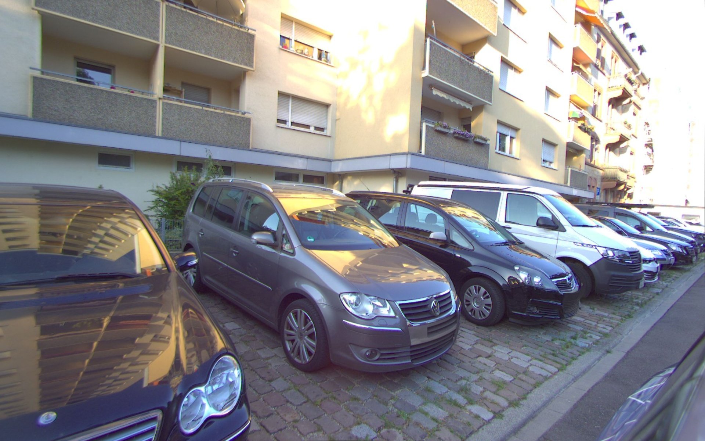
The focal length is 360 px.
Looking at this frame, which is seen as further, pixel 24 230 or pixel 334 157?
pixel 334 157

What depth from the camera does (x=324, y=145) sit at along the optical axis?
584 inches

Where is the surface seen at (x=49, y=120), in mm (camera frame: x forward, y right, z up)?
(9010, -7384, 2282)

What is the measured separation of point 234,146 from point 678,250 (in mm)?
13819

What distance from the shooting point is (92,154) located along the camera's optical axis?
10276 mm

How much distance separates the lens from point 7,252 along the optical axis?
134 inches

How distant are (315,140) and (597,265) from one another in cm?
1073

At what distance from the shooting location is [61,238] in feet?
12.1

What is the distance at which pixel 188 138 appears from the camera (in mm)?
11338

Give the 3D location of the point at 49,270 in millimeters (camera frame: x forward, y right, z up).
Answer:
(2123, -1737, -305)

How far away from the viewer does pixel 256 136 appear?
13.0 m

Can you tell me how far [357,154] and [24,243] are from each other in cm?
1146

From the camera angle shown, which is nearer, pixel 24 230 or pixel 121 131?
pixel 24 230

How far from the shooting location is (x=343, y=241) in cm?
381

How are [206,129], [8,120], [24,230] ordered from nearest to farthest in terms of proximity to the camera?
[24,230] → [8,120] → [206,129]

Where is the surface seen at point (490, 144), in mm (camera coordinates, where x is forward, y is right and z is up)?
(15066, 5873, 2847)

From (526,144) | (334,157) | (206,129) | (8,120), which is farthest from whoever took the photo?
(526,144)

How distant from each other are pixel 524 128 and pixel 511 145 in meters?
1.05

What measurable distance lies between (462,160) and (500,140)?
4376 millimetres

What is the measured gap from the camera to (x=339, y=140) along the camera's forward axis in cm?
1499

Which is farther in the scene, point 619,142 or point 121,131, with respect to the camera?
point 619,142

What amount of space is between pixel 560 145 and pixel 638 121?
16986 mm

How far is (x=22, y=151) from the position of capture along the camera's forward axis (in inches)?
367
